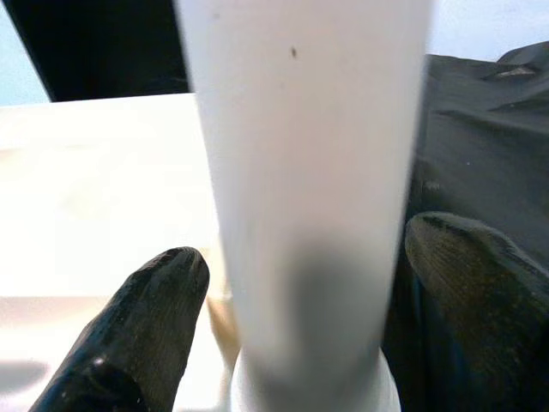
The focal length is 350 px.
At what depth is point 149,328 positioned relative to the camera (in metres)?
0.068

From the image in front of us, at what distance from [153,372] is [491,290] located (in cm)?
6.9

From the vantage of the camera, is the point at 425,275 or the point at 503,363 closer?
the point at 503,363

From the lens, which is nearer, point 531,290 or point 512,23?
point 531,290

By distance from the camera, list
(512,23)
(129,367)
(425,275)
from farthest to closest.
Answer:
(512,23) → (425,275) → (129,367)

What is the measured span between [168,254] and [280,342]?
1.56 inches

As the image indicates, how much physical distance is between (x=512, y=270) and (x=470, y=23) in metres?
0.565

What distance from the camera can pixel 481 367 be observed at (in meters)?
0.067

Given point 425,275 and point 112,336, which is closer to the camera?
point 112,336

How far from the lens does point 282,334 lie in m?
0.096

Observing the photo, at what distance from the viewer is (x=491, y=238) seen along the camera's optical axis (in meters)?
0.077

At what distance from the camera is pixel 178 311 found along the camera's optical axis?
3.15 inches

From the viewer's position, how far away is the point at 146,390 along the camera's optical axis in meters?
0.062

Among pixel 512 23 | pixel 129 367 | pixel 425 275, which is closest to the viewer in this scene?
pixel 129 367

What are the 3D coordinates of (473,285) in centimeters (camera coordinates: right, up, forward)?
(4.2, -1.8, 7.3)

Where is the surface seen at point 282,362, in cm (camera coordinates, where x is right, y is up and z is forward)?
(0.2, -4.6, 10.0)

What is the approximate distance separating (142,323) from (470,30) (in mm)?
605

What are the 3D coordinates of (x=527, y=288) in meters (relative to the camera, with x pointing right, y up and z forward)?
(0.046, -0.016, 0.064)

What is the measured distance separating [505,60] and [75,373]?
24.50 inches

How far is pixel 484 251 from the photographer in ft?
0.242

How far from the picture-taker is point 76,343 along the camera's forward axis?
63 millimetres

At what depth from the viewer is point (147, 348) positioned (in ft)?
0.216
